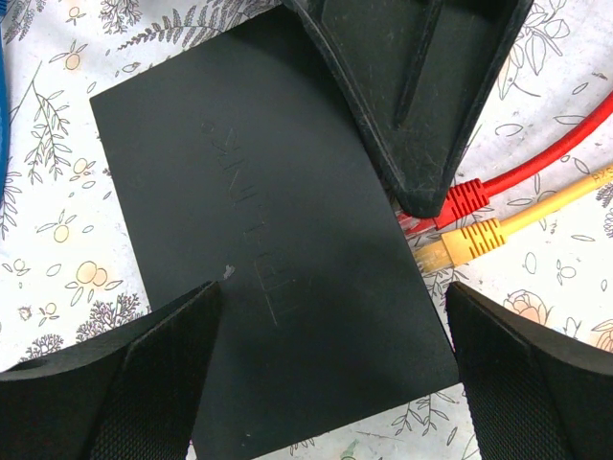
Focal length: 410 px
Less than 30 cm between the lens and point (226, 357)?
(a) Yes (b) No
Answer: a
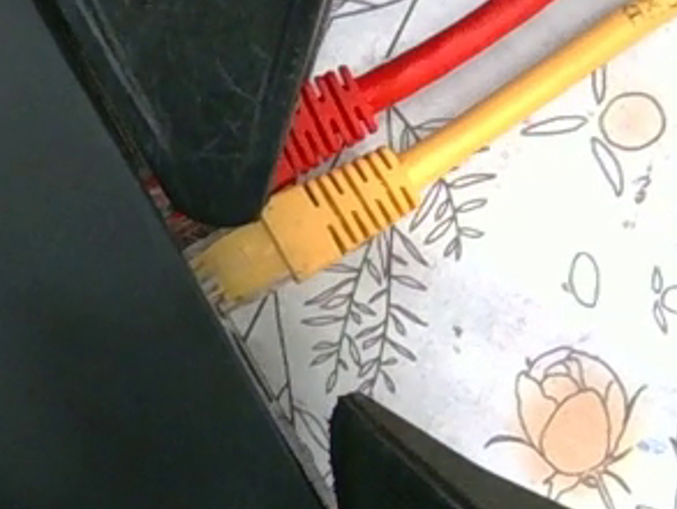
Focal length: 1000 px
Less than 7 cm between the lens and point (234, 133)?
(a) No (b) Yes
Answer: a
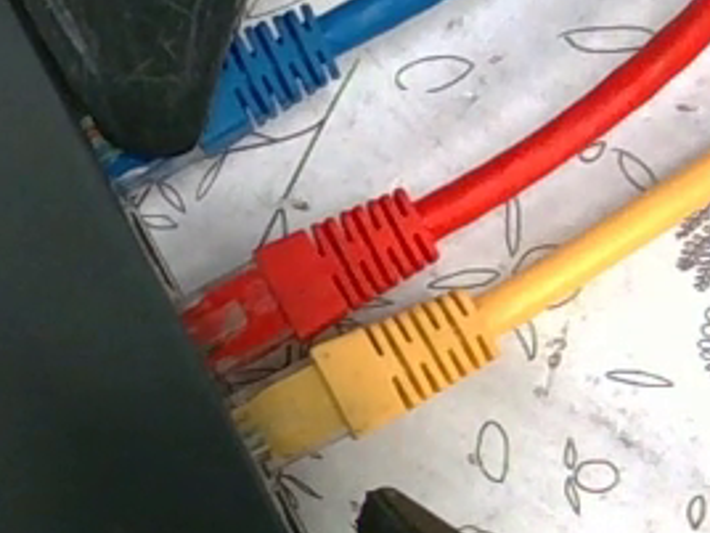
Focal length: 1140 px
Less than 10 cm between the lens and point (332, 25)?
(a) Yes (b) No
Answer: b
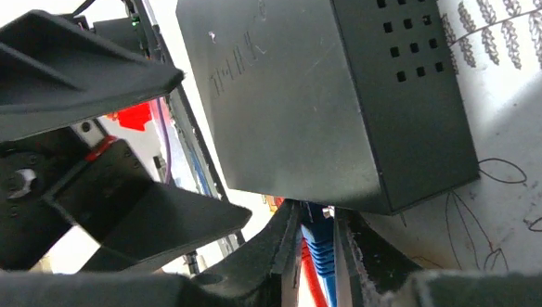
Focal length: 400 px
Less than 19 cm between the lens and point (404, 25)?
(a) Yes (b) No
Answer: a
